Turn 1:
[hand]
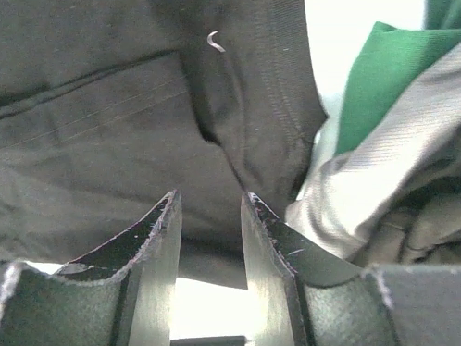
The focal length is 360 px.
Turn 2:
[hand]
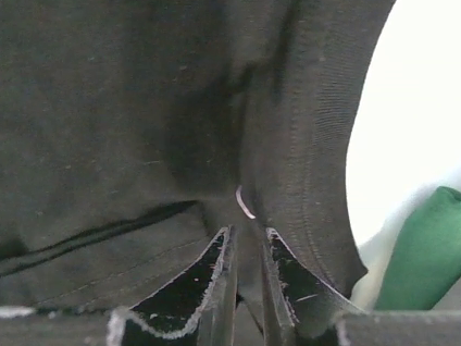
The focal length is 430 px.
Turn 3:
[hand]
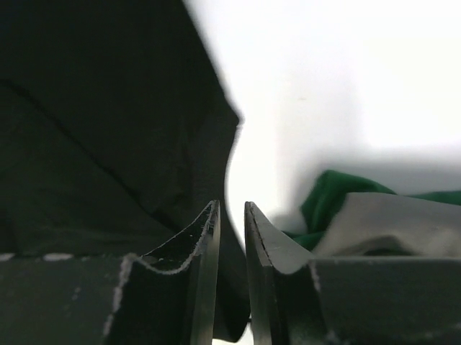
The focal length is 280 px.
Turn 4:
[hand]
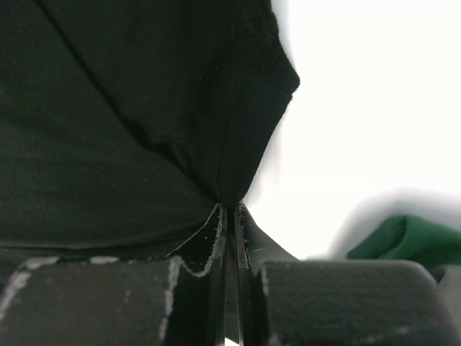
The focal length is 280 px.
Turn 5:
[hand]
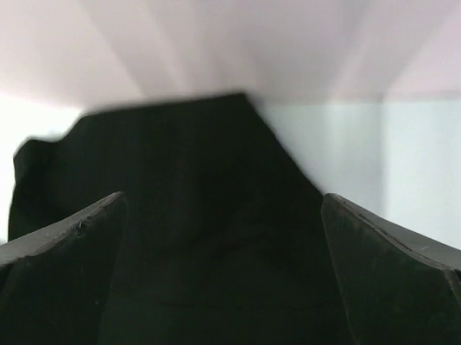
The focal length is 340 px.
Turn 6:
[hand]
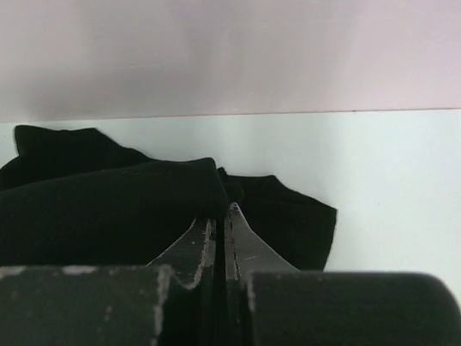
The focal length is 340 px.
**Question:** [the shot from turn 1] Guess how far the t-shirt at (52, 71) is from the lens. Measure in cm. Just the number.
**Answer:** 18.1

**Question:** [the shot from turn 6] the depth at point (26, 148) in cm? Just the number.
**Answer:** 25.4

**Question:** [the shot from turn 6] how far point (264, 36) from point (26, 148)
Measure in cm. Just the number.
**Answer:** 19.7

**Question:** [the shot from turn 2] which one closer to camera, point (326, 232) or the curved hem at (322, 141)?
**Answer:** curved hem at (322, 141)

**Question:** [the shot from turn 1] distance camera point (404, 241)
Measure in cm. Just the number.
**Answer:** 17.4

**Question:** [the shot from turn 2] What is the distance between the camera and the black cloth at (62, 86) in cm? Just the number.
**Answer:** 13.6

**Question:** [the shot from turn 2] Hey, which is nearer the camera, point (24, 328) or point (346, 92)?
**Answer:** point (24, 328)

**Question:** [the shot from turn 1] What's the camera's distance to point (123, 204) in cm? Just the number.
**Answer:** 24.0

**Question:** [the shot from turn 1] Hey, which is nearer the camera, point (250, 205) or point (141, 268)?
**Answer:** point (141, 268)

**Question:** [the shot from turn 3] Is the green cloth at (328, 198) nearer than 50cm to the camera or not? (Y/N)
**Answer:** Y.

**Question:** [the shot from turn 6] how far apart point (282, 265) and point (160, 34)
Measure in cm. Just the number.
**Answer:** 15.7

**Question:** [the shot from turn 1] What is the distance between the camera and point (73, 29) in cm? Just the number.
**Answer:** 16.7

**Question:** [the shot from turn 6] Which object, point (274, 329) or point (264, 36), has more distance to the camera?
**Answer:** point (264, 36)

